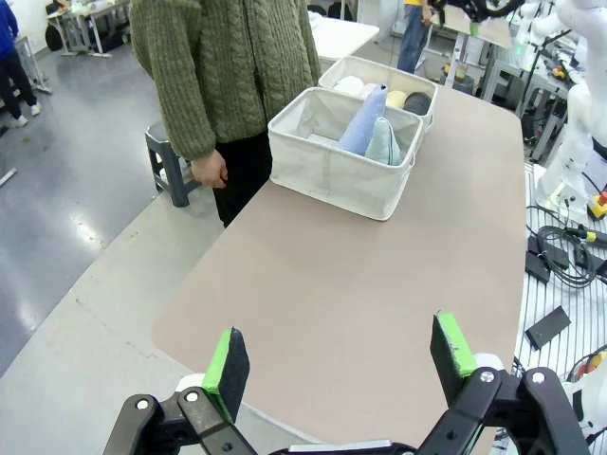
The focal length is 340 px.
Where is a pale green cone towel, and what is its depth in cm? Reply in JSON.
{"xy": [384, 144], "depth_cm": 58.6}
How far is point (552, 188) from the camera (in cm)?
92.8
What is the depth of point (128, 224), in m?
1.805
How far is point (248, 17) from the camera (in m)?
0.657
